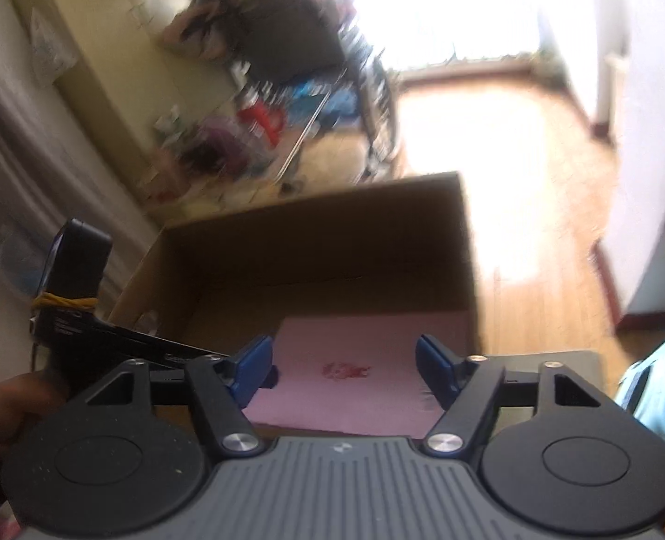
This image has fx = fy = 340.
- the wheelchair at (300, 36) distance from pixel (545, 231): 1.164 meters
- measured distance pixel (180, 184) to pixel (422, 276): 0.907 meters
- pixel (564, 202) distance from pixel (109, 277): 1.707 meters
